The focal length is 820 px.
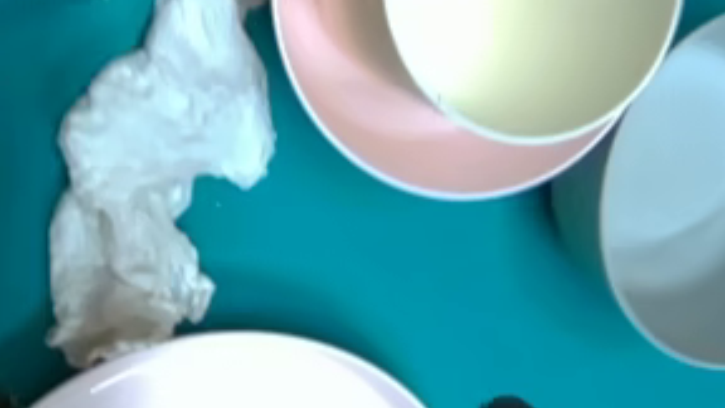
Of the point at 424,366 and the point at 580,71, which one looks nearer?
the point at 580,71

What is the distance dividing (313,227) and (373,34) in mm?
91

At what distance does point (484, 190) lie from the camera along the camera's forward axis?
0.789ft

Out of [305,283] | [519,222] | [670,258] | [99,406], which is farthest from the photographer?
[670,258]

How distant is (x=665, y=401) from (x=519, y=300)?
0.082m

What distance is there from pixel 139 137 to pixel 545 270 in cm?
15.9

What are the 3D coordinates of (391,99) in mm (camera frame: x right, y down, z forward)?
(7, -29, 226)

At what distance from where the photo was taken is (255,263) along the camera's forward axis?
273mm

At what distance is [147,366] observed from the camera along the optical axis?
0.828 ft

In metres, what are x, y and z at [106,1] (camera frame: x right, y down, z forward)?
(-0.078, -0.062, 0.239)

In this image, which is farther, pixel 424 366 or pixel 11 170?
pixel 424 366

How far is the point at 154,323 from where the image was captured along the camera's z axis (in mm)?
256

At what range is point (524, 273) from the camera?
310mm

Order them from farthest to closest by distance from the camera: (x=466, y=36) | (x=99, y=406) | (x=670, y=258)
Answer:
(x=670, y=258) > (x=99, y=406) > (x=466, y=36)

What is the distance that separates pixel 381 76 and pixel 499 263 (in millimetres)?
111

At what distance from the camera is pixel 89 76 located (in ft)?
0.792

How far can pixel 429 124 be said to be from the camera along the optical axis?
0.232 metres

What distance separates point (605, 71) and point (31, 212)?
16.9cm

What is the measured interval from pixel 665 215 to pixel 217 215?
0.550 ft

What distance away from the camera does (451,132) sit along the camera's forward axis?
23.5cm

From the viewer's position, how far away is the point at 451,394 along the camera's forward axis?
1.021 feet

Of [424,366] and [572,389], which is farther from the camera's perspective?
[572,389]

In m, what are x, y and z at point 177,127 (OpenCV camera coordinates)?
(-0.055, -0.023, 0.235)
